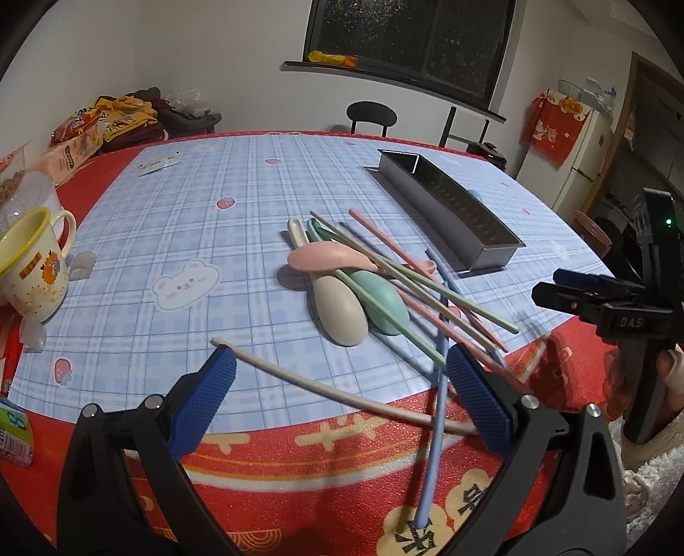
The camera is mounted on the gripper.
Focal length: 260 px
If I drew a straight line from the blue chopstick @ (x=437, y=432) to the cream chopstick @ (x=341, y=394), how long would it be (inches)?
2.7
how far away is the blue chopstick @ (x=437, y=432) from the camera in this shot
(Unit: inches)
5.5
If I'm looking through this camera, how far away is the cream chopstick @ (x=341, y=394) (inches)?
6.3
